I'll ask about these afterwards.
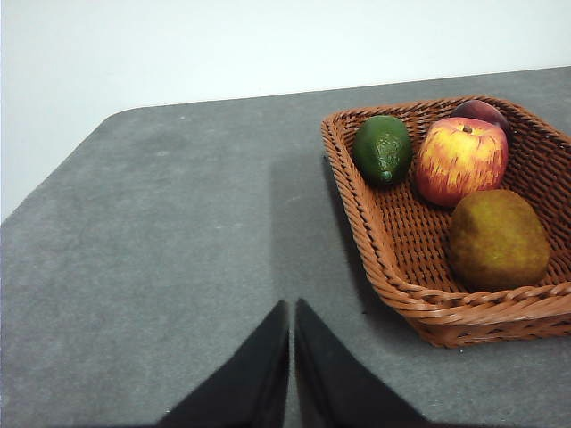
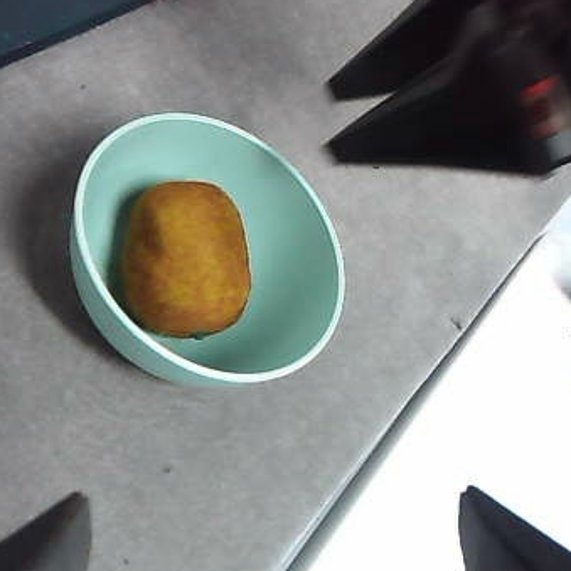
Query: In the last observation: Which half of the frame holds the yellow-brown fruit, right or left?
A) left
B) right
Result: A
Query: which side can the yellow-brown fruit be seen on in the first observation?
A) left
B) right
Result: B
